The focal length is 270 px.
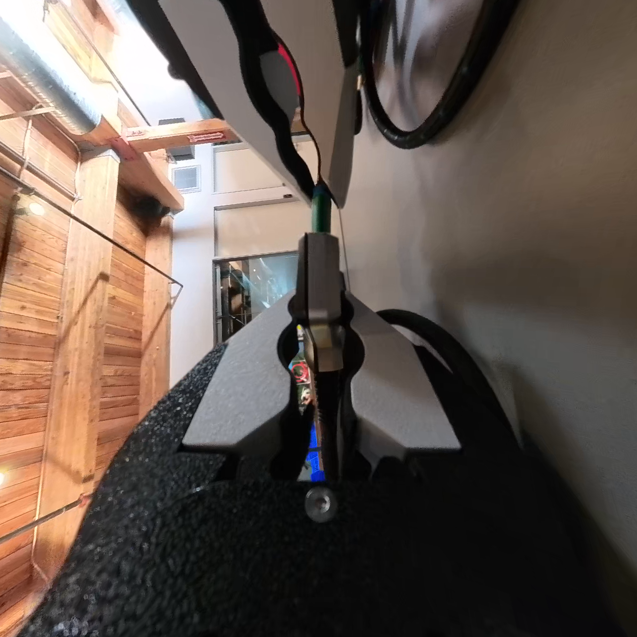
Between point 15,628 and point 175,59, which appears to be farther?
point 15,628

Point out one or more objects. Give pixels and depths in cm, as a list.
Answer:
- HDMI switch [318, 275]: 10.5 cm
- wood-plank wall [30, 292]: 250.0 cm

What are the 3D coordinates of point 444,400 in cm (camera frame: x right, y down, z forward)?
(3.5, 2.3, 7.5)

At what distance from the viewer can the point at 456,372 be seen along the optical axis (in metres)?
0.095

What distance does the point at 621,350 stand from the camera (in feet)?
0.153

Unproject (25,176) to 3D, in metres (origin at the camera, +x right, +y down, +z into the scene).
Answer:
(-2.808, -1.365, 2.560)

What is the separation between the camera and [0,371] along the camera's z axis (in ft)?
7.243

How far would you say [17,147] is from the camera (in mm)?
2530

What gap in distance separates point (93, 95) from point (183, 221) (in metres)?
2.124

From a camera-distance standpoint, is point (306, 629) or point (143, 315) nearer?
point (306, 629)

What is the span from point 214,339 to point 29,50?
3096mm

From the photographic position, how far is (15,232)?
2428mm

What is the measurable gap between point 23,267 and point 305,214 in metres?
3.474

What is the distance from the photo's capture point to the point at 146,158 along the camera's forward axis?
11.490ft

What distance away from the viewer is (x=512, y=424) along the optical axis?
0.077 meters

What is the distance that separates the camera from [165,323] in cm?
399.2

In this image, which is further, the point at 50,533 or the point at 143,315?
the point at 143,315

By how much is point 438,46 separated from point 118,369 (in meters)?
4.293
